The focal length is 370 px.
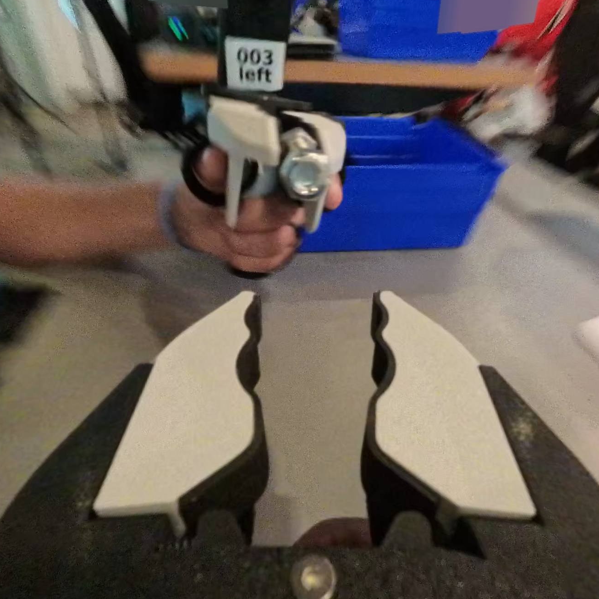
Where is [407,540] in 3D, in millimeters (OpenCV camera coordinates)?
(17, 37, 53)

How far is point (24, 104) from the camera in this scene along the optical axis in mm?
3956

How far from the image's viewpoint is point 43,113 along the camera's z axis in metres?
3.888

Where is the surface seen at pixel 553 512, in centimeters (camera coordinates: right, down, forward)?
(4.2, 3.5, 5.6)

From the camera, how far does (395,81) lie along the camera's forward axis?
2.322 feet

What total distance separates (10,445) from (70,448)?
22.1 centimetres

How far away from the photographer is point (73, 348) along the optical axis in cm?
30.4

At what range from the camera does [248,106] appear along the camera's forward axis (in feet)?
0.702

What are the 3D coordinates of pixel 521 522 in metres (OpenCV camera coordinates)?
(0.036, 0.036, 0.056)

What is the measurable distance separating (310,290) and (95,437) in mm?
313

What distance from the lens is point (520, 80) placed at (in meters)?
0.739

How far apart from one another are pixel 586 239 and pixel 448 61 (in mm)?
524

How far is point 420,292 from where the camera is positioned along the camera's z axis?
15.11 inches

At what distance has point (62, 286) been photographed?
0.371 metres

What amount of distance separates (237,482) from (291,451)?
18.1 cm

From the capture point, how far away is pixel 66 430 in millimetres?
243
